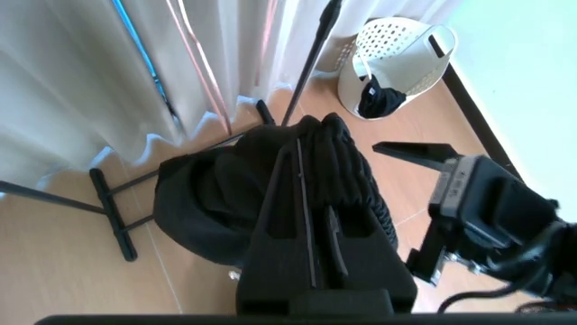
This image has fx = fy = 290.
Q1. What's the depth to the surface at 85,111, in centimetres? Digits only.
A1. 86

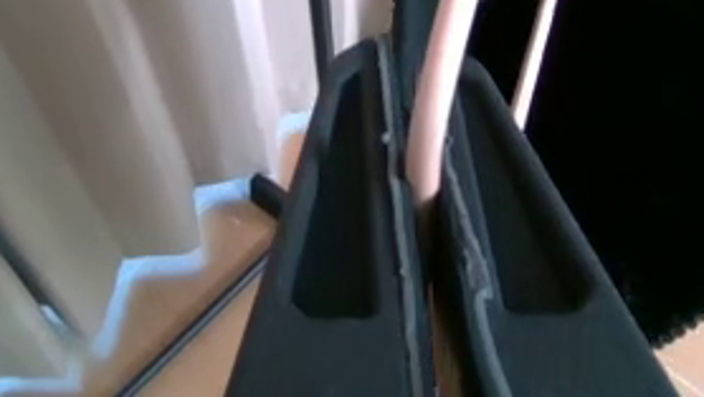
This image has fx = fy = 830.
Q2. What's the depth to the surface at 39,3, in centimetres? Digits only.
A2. 86

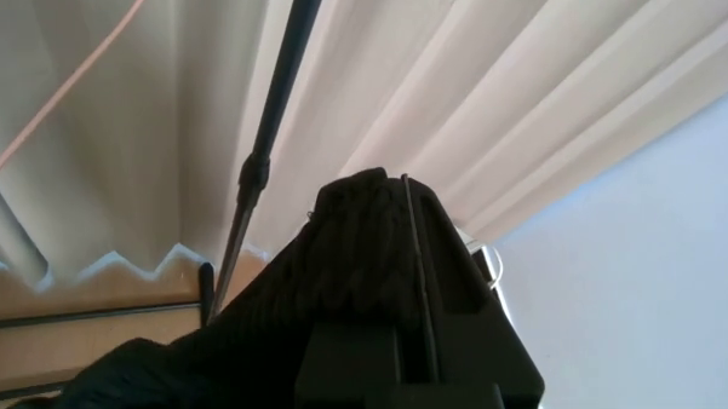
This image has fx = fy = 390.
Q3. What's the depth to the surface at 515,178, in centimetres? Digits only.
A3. 111

